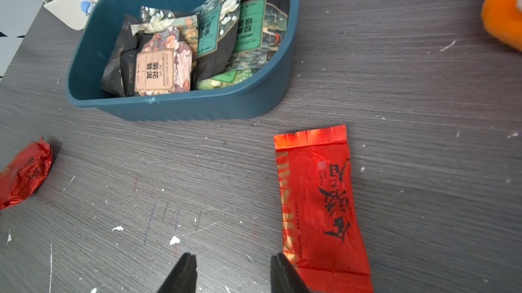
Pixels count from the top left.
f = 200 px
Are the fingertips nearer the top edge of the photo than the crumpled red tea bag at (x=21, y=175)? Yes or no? No
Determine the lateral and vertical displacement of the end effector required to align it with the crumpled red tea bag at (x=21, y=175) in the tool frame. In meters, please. 0.292 meters left and 0.063 meters down
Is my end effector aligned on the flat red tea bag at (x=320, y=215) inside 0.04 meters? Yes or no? No
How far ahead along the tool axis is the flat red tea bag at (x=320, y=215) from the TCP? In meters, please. About 0.044 meters
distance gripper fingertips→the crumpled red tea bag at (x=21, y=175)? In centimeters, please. About 33.8 centimeters
